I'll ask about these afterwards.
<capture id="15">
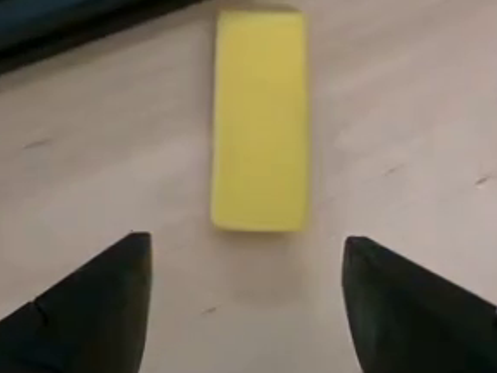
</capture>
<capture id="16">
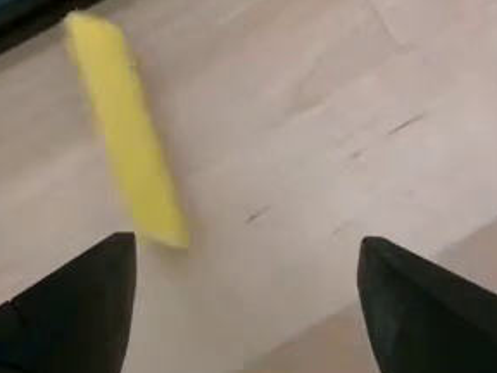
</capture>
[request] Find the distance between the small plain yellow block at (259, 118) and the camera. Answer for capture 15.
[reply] 133 millimeters.
